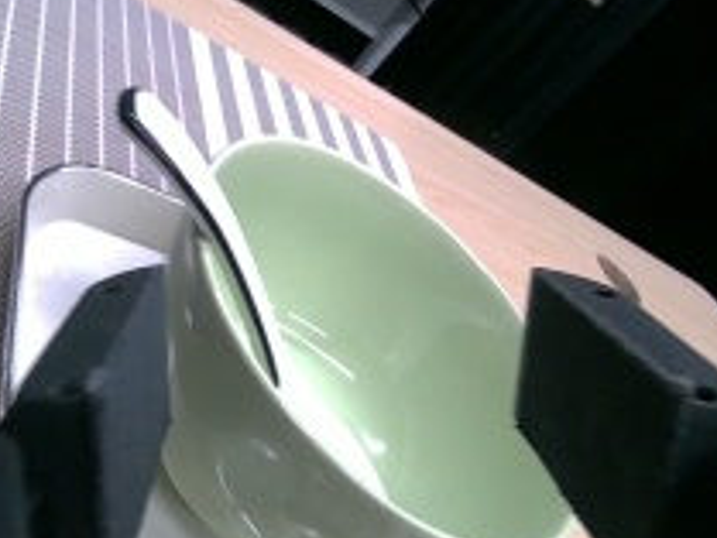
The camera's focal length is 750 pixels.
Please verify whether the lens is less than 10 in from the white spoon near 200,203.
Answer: Yes
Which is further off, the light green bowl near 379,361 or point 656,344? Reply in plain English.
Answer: Measured from the camera, the farther of the light green bowl near 379,361 and point 656,344 is the light green bowl near 379,361.
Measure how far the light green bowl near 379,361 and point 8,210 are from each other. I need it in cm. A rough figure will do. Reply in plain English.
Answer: The Euclidean distance from the light green bowl near 379,361 to point 8,210 measures 12 cm.
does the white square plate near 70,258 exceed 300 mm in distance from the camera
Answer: No
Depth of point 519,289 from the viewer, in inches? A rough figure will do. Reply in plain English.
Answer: Along the camera's viewing axis, point 519,289 is 18 in out.
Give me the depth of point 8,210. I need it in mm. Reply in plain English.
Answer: Point 8,210 has a depth from the camera of 214 mm.
